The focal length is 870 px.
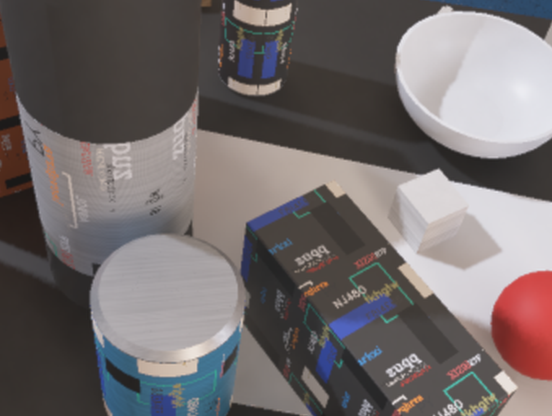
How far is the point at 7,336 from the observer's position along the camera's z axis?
524 millimetres

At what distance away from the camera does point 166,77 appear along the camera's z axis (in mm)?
401

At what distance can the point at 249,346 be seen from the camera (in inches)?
21.02

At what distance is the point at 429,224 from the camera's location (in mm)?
564

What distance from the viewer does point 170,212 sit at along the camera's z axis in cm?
48.1

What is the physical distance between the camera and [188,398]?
0.439 m

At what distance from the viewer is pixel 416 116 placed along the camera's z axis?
24.56 inches
